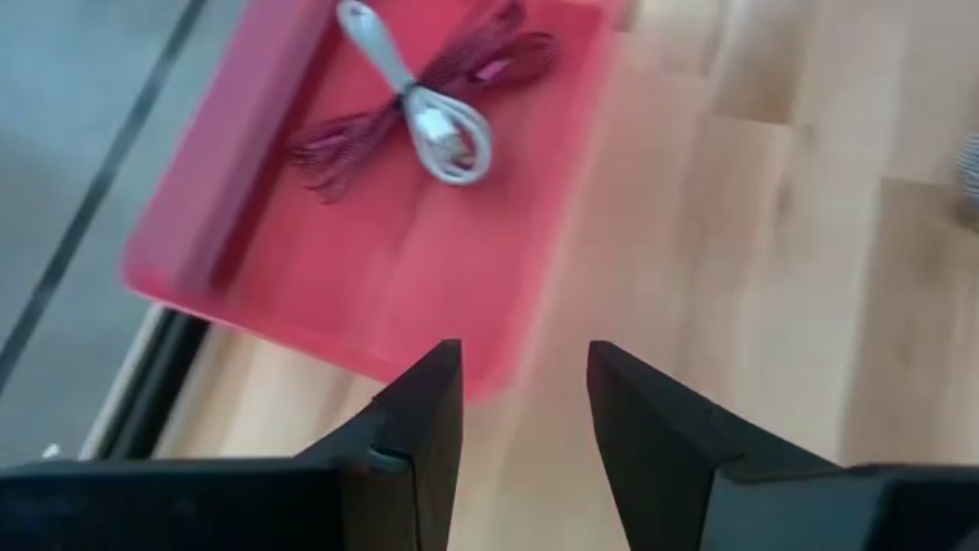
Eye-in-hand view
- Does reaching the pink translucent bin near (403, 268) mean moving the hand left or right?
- Left for the pink translucent bin near (403, 268).
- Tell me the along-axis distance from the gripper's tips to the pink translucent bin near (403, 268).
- 14.9 cm in the pointing direction.
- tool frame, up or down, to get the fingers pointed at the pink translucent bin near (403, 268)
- The gripper should go down.
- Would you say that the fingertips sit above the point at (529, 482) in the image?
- Yes.
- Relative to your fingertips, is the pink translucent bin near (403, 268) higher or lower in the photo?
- In the photo, the pink translucent bin near (403, 268) appears higher than the fingertips.
